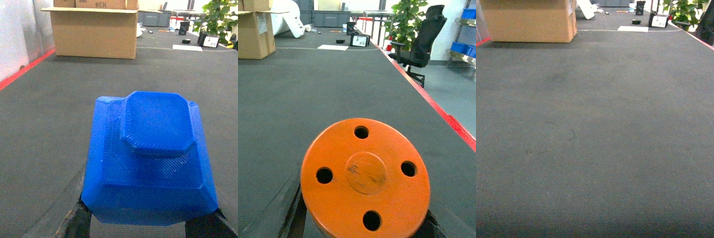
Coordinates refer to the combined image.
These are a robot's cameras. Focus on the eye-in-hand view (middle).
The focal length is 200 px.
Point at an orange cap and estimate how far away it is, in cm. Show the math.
Position in the image: (365, 176)
Edges: (301, 178), (428, 178)
Size in the image = 428 - 301 = 127 px
Real size ≈ 4.4 cm
Depth = focal length * real size / size in the image = 200 * 4.4 / 127 = 6.9 cm
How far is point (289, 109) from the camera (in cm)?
62.1
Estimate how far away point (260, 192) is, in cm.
35.0
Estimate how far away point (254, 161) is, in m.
0.42
